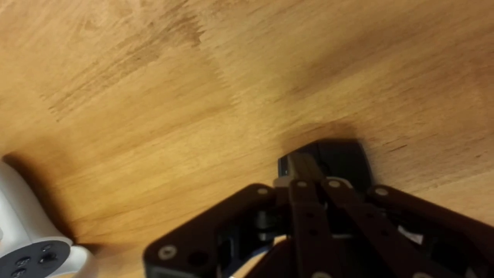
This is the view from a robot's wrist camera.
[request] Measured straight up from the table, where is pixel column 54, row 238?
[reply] roughly 0.019 m
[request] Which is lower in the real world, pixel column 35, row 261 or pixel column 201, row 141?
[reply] pixel column 201, row 141
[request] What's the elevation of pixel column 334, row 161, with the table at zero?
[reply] roughly 0.018 m
